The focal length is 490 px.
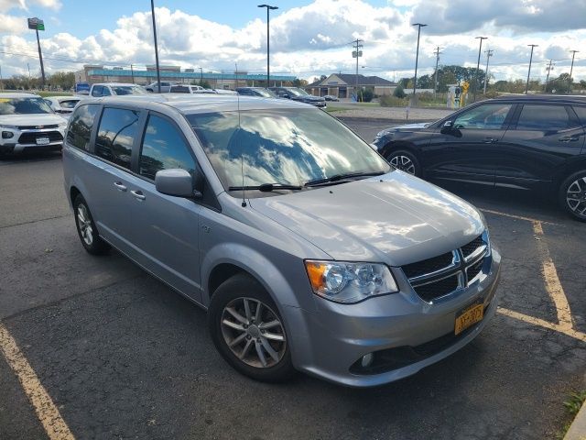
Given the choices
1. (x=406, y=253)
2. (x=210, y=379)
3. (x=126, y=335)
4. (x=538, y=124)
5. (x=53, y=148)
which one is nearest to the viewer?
(x=406, y=253)

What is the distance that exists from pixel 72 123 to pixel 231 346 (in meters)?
3.71

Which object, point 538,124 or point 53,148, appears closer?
point 538,124

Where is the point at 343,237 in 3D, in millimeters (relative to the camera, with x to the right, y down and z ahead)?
(289, 102, 2768)

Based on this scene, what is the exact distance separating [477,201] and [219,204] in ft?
19.5

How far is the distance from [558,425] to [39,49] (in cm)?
5151

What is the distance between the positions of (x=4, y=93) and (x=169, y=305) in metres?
12.8

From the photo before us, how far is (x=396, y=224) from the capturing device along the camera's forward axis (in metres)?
2.96

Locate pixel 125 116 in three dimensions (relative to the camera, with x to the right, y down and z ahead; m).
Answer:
(-1.50, -0.92, 4.36)

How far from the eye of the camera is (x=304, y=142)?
382 cm

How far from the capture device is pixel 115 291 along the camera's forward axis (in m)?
4.51

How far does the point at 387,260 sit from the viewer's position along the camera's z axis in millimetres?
2658

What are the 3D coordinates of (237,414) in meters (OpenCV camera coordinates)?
(-0.33, 1.15, 2.86)

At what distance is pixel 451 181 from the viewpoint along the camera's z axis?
8.06 metres

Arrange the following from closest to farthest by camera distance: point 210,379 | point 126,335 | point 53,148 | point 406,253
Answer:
point 406,253, point 210,379, point 126,335, point 53,148

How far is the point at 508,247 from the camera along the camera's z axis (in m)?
5.67

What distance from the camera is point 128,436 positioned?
2.69m

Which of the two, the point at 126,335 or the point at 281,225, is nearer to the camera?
the point at 281,225

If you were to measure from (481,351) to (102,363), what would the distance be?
106 inches

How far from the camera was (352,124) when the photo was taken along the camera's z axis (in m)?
23.6

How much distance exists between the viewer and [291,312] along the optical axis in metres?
2.72

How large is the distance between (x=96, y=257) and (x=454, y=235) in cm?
397

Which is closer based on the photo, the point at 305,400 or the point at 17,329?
the point at 305,400
